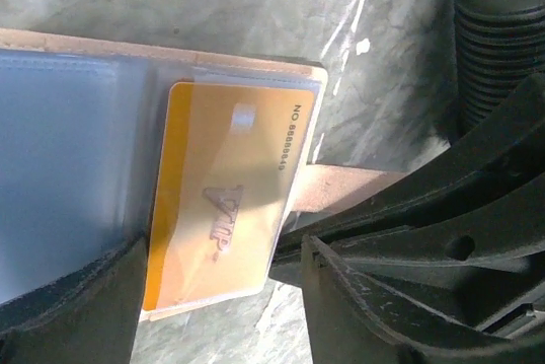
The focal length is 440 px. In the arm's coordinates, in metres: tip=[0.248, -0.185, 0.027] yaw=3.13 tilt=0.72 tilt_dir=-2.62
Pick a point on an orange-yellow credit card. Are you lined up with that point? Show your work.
Orange-yellow credit card: at (236, 125)
Where the gripper would land if it went straight down: (205, 228)
Offset right in the picture ≈ 0.013 m
Offset up in the picture ≈ 0.037 m
Picture right, in the arm's axes = (cos(yaw), sin(yaw)) = (cos(3.13), sin(3.13)) = (-1.000, 0.012)
Picture up, in the arm's axes = (-sin(yaw), cos(yaw)) = (-0.012, -1.000)
Move = offset right * picture right + offset up * picture up = 0.013 * (-1.000, 0.012) + 0.037 * (-0.012, -1.000) = (-0.013, -0.037) m
Target = tip + move = (0.248, -0.185) + (-0.013, -0.037) = (0.235, -0.222) m
Distance to move = sqrt((-0.013)^2 + (-0.037)^2) = 0.039 m
Lined up (within 0.02 m)? 0.039 >= 0.02, so no
